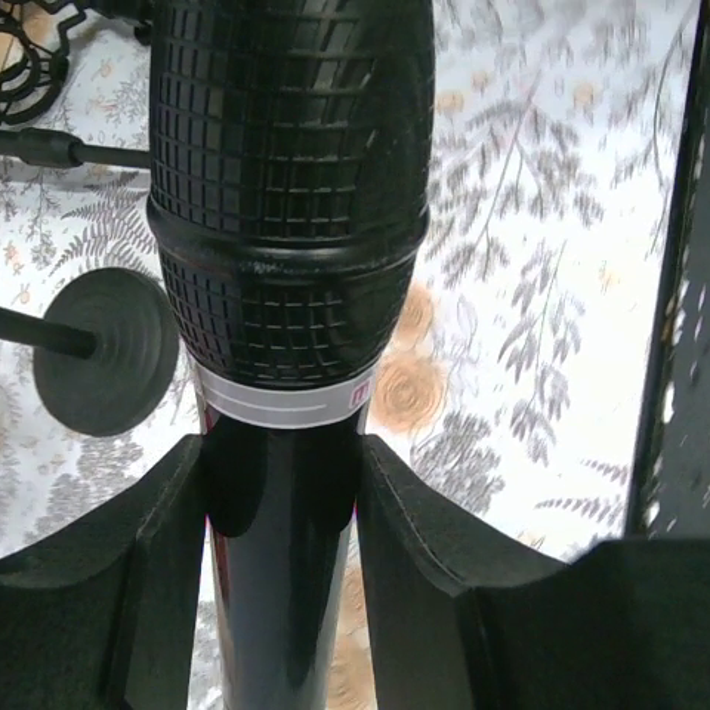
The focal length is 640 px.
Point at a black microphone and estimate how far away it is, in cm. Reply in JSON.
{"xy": [290, 80], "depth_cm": 7.6}
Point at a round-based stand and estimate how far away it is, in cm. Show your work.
Position in the image: (102, 391)
Edge pixels: (85, 434), (129, 271)
Size in the image = √((129 − 85)² + (434 − 271)²) = 169 px
Physical size ≈ 10.5 cm
Distance = focal length × physical size / size in the image = 640 × 10.5 / 169 = 39.8 cm
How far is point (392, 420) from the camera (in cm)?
32.7
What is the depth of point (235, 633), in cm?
15.2
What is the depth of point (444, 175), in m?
0.340
